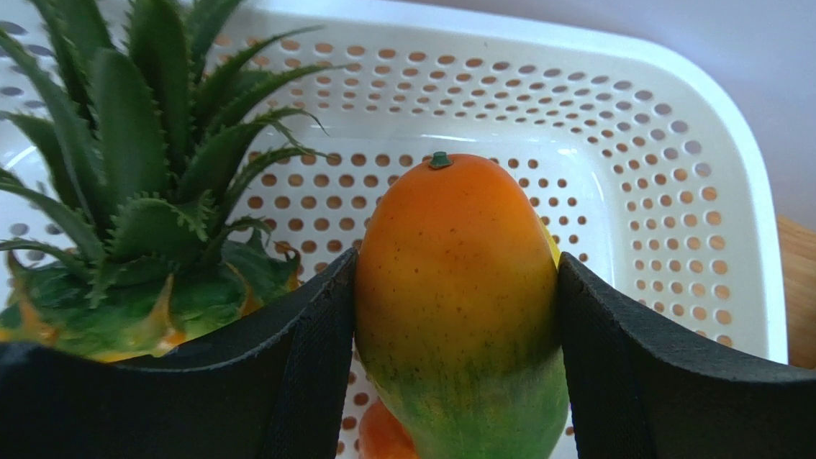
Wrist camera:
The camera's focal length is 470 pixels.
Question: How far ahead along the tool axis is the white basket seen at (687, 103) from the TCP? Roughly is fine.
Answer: 85 mm

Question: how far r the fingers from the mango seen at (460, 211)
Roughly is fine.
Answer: 27 mm

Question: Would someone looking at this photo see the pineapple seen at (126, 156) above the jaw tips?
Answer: yes

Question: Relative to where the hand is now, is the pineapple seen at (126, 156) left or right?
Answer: left

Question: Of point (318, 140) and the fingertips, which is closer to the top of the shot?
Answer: point (318, 140)

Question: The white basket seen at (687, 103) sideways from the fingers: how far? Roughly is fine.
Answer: right: 99 mm

